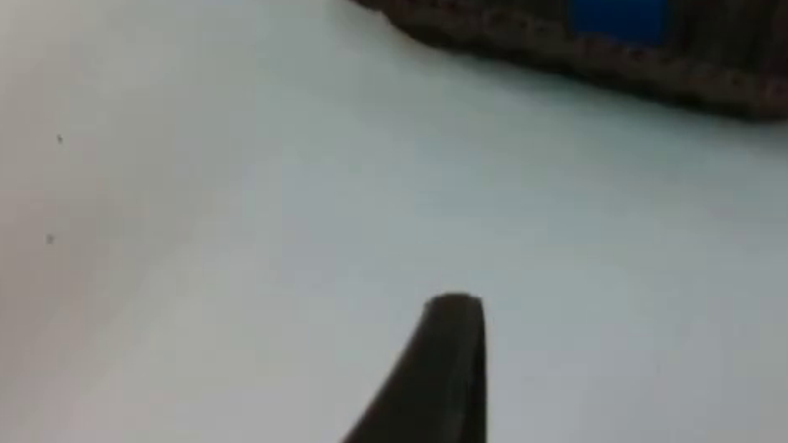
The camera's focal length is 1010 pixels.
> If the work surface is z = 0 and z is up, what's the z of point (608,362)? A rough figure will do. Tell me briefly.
Its height is 0.00 m.
